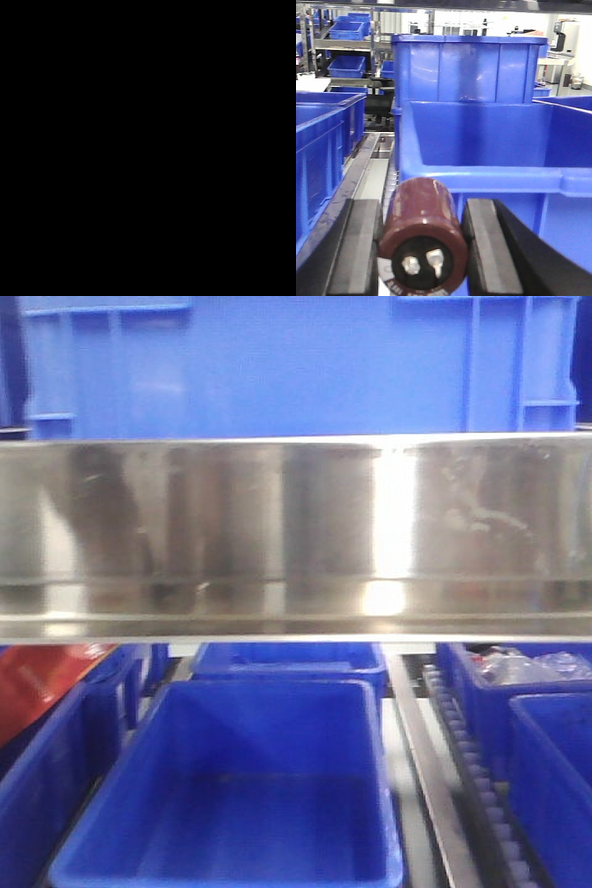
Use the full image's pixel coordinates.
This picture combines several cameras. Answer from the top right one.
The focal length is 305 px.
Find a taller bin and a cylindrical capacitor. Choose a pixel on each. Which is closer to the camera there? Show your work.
Taller bin: at (468, 67), depth ≈ 68.7 cm
Cylindrical capacitor: at (422, 213), depth ≈ 9.6 cm
Compare the depths: 9.6 < 68.7
Closer: cylindrical capacitor
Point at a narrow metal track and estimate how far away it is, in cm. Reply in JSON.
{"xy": [361, 165], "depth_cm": 75.5}
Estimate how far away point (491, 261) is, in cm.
8.2
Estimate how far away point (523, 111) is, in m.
0.683
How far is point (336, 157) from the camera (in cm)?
61.7
